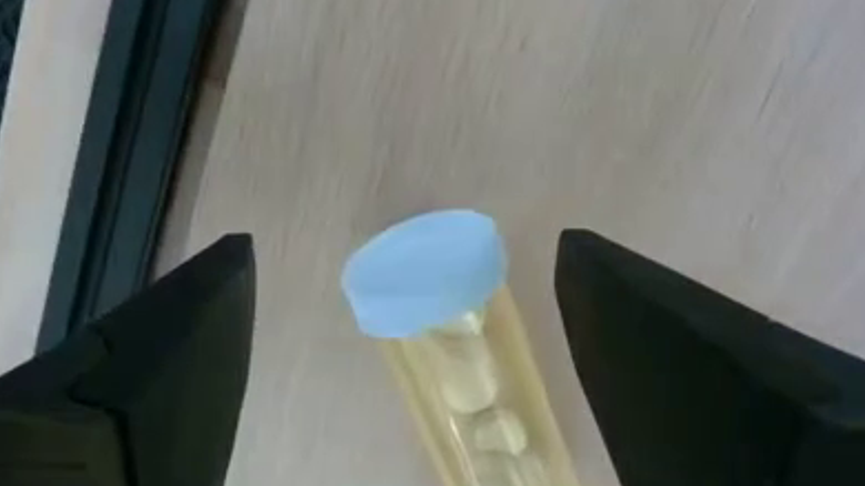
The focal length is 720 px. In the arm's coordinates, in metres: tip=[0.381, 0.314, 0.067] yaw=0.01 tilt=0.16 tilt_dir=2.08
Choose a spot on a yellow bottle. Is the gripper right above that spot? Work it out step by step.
Yellow bottle: pixel (424, 276)
Going straight down, the gripper lands at: (404, 222)
Offset right in the image ≈ 0.004 m
Offset up in the image ≈ -0.008 m
Image right, in the arm's axes = (cos(yaw), sin(yaw)) = (cos(0.01), sin(0.01)) = (1.000, 0.010)
Image up, in the arm's axes = (-sin(yaw), cos(yaw)) = (-0.010, 1.000)
Move = offset right · image right + offset up · image up = 0.004 · (1.000, 0.010) + (-0.008) · (-0.010, 1.000) = (0.004, -0.008) m
New position = tip + move = (0.381, 0.314) + (0.004, -0.008) = (0.385, 0.306) m
Length of the move = √(0.004² + (-0.008)²) = 0.009 m
Lined up (within 0.02 m)? 0.009 < 0.02, so yes
